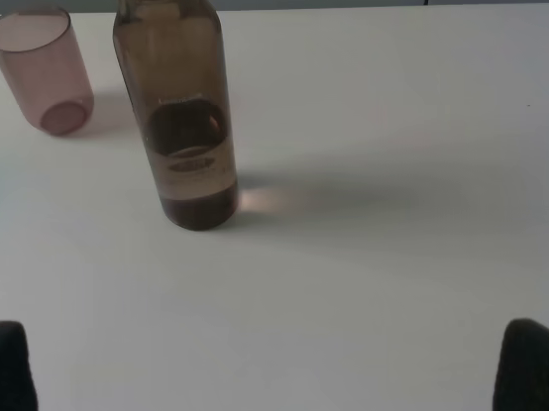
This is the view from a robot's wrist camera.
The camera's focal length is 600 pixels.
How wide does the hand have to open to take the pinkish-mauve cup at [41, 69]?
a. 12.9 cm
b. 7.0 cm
b
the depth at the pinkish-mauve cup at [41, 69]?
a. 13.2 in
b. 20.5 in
b
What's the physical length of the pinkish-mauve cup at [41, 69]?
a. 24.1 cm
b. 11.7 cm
b
